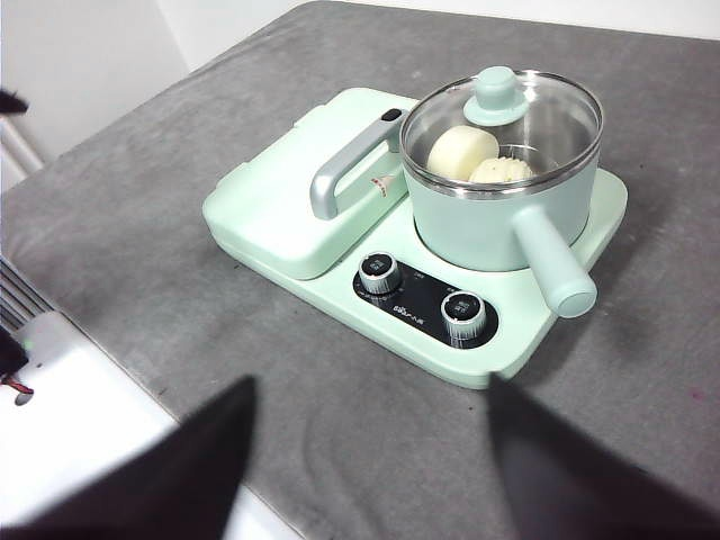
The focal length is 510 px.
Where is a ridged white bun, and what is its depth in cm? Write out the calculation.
Position in the image: (502, 172)
Edge pixels: (475, 169), (530, 169)
Size in the image = 530 - 475 = 55 px
True size ≈ 4.4 cm
Distance from the camera = focal length × true size / size in the image = 510 × 4.4 / 55 = 40.8 cm
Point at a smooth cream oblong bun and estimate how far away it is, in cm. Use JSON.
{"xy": [459, 151], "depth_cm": 42.4}
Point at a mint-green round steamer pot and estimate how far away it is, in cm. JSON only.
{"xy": [495, 219], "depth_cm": 37.5}
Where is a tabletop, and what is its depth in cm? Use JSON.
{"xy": [135, 225], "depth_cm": 66.2}
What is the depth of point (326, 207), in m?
0.451
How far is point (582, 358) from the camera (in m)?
0.414
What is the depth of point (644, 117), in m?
0.601
